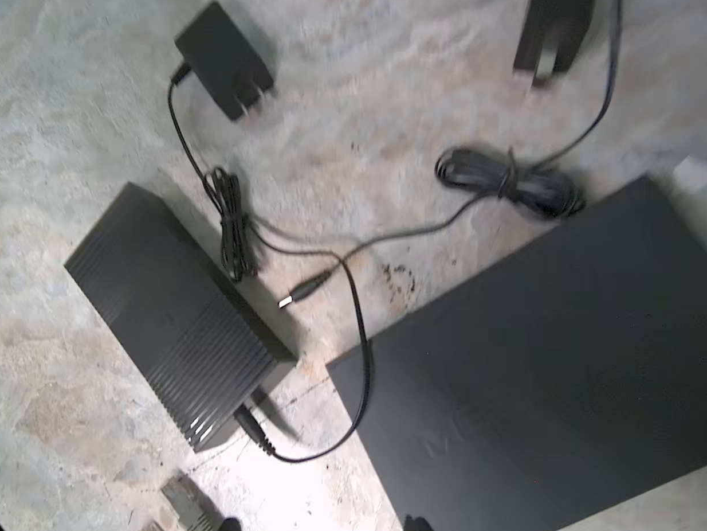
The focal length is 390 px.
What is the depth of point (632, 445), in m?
0.15
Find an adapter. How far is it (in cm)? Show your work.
Position in the image: (222, 59)
Edge pixels: (199, 80), (248, 41)
Apparent span = √((248 - 199)² + (80 - 41)²) = 63 px
Actual span ≈ 3.4 cm
Depth = focal length × actual span / apparent span = 390 × 3.4 / 63 = 21.0 cm
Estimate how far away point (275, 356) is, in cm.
19.8
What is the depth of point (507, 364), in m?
0.17
